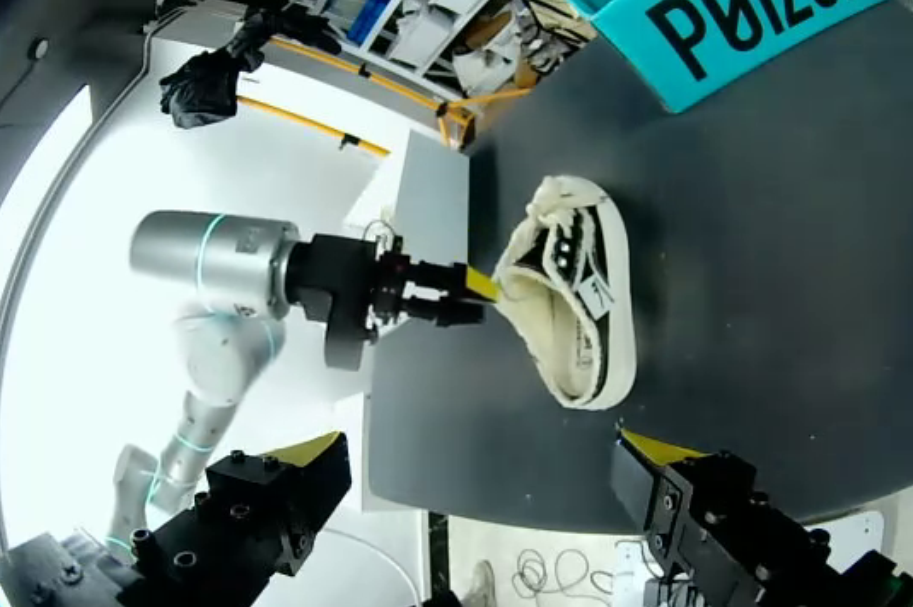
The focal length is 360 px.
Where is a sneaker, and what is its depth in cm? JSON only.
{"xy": [562, 270], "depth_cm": 28.9}
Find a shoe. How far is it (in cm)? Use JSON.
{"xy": [478, 602], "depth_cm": 127.3}
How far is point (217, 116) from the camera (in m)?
1.002
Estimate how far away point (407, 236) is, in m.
0.528
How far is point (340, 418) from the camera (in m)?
1.432
